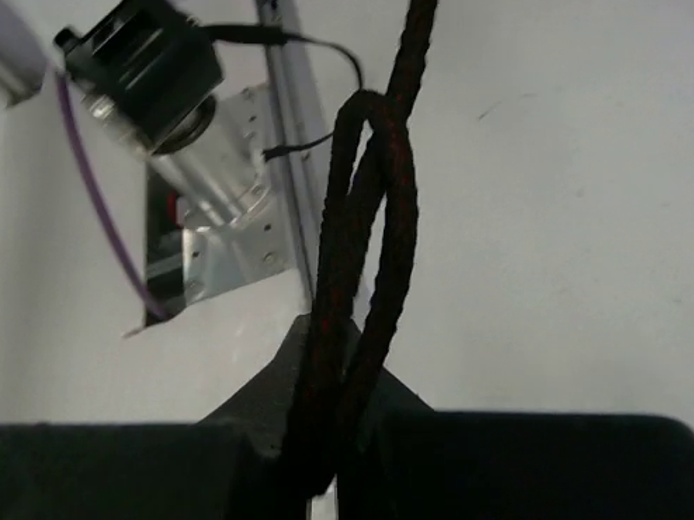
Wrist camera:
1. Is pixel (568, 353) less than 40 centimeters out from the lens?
Yes.
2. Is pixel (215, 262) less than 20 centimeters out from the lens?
No.
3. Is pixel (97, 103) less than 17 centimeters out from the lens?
No.
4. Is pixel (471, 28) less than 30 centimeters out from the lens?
No.
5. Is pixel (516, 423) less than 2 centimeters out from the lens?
No.
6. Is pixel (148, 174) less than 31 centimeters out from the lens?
No.
